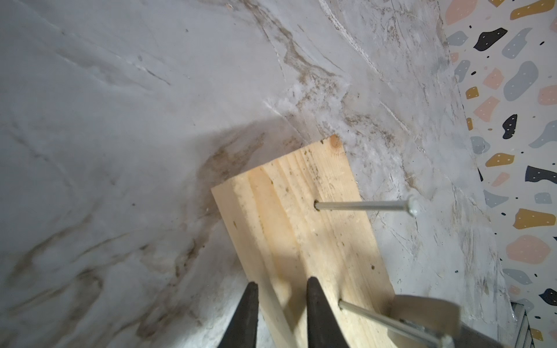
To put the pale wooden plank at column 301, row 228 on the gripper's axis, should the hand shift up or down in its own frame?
The gripper should go up.
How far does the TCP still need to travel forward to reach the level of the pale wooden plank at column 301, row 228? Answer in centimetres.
Around 1.5cm to go.
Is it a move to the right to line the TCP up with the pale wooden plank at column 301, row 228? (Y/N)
Y
